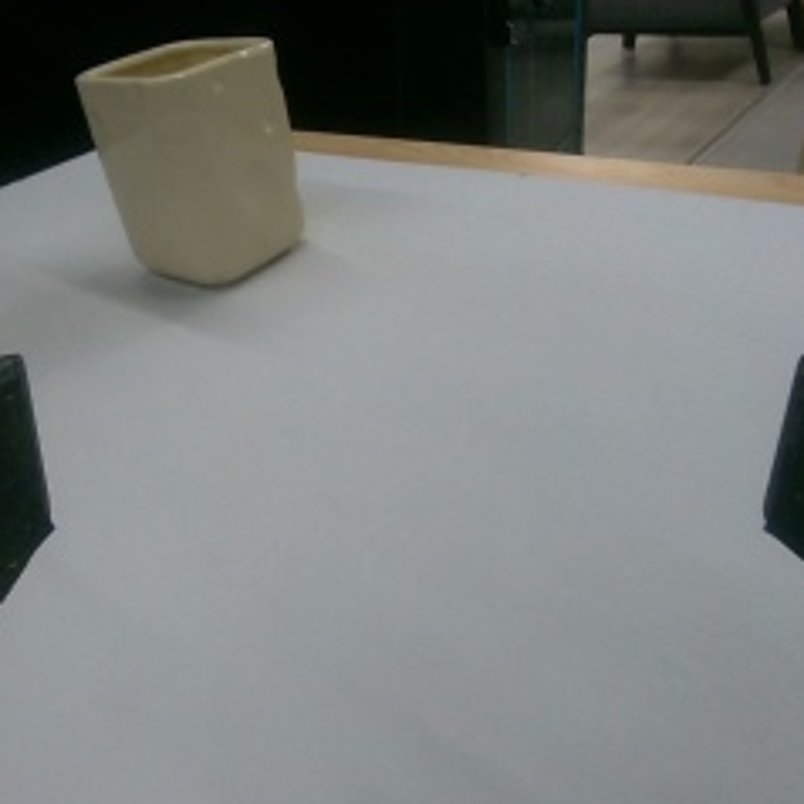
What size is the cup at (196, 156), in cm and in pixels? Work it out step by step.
True size: about 13.8 cm
Opposite edges: (169, 44), (228, 283)
Apparent size = sqrt((228 - 169)^2 + (283 - 44)^2) = 246 px
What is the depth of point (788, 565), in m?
0.20
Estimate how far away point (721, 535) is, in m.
0.21
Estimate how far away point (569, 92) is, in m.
2.02
